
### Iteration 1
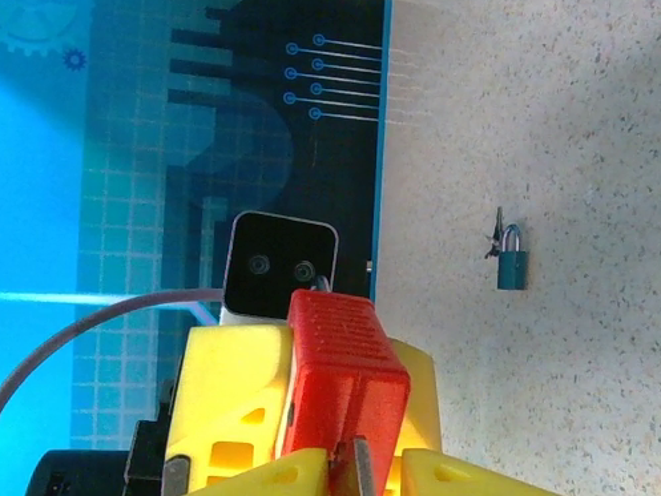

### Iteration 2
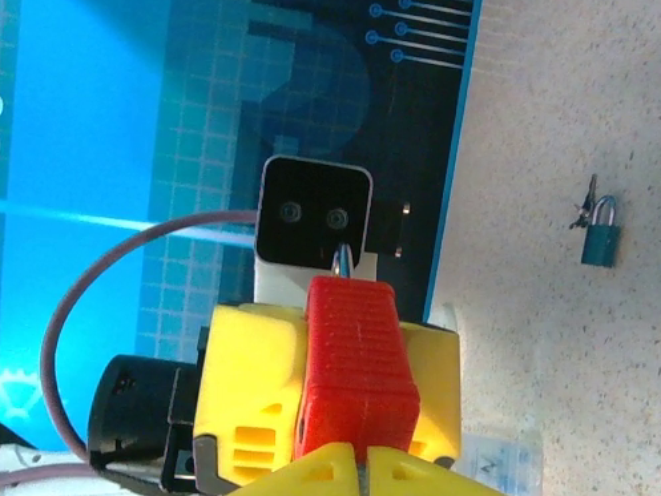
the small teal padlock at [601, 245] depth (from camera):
29 cm.
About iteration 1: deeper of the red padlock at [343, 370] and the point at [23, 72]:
The point at [23, 72].
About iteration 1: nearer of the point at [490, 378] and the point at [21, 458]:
The point at [490, 378].
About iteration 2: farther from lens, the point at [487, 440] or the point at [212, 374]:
The point at [487, 440].
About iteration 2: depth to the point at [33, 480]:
34 cm.
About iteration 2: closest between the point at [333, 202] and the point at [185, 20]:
The point at [333, 202].
